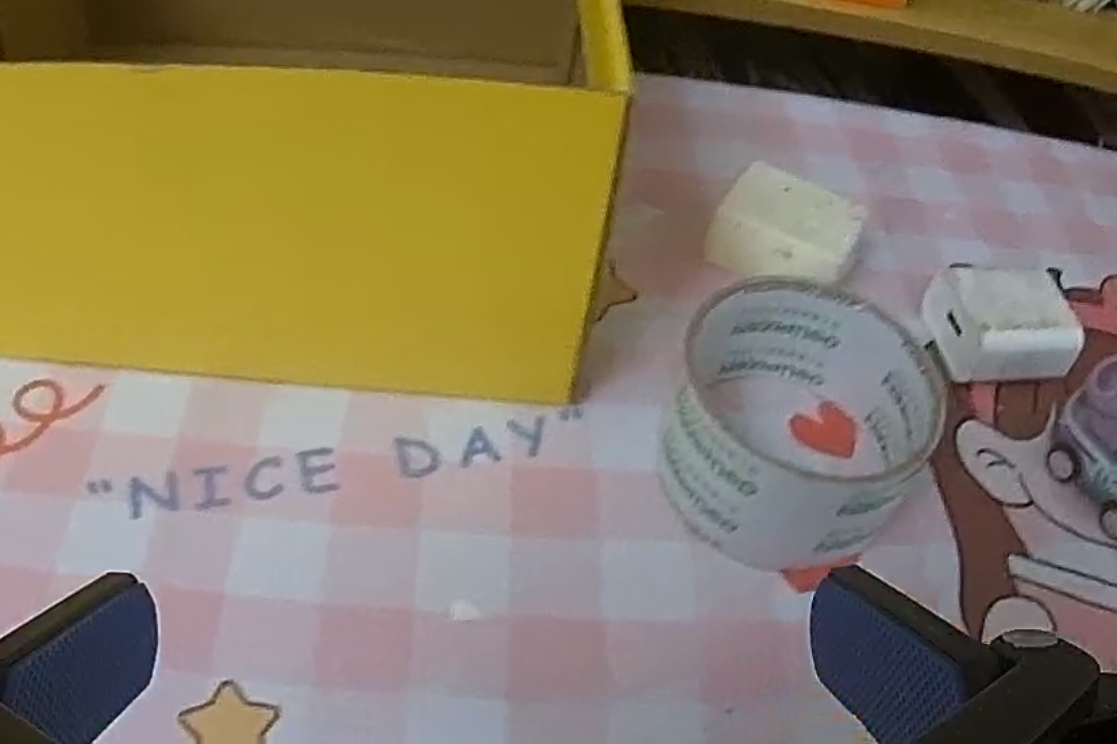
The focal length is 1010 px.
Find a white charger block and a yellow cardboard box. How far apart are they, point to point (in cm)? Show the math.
White charger block: pixel (773, 223), depth: about 35.5 cm
Yellow cardboard box: pixel (249, 107), depth: about 24.6 cm
Difference across the image: about 16.5 cm
Depth difference = 35.5 - 24.6 = 10.9 cm
Distance = sqrt(difference across the image^2 + depth difference^2) = sqrt(16.5^2 + 10.9^2) = 19.8 cm
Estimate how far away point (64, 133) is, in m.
0.25
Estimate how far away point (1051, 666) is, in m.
0.09
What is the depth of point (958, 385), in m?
0.35
